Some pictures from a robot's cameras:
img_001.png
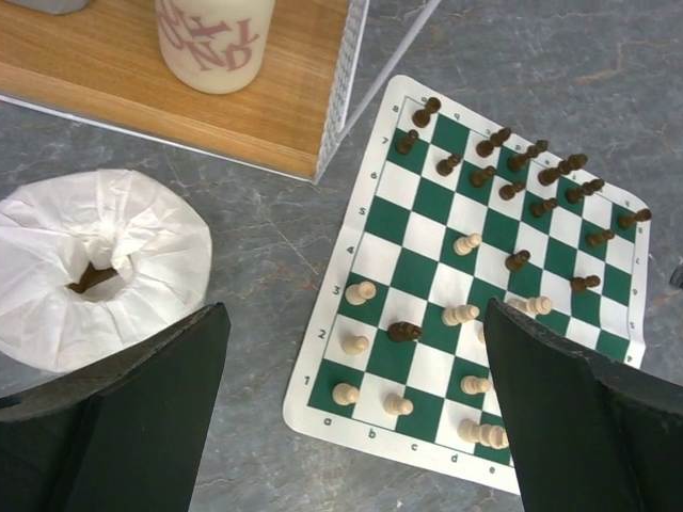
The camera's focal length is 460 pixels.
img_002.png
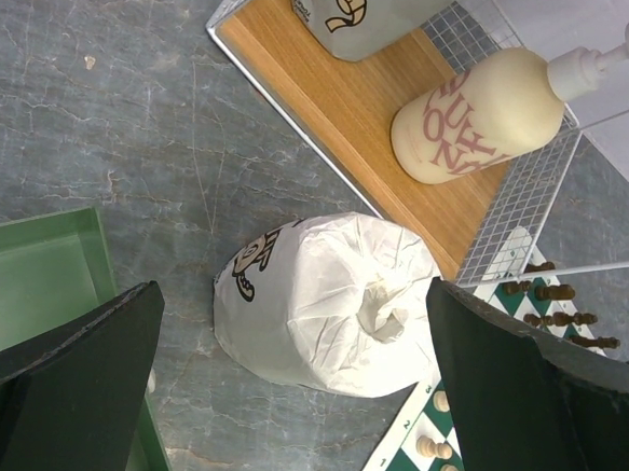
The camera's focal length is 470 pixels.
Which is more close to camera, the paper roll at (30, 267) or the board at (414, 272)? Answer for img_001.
the paper roll
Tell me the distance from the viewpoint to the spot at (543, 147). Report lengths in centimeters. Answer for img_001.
41.6 cm
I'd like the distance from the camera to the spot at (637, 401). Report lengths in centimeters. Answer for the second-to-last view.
6.9 cm
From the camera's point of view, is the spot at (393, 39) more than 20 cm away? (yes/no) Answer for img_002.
yes
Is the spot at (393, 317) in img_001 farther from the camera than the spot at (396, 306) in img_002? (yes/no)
yes
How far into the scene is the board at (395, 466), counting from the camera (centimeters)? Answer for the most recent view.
36.9 cm
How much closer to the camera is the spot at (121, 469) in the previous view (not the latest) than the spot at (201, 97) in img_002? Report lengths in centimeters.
25.1 cm
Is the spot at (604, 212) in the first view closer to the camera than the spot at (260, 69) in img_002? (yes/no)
no
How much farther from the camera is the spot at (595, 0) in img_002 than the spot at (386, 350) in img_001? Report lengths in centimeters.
11.3 cm
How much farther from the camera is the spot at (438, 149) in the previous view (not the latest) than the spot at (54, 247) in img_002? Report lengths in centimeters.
17.4 cm
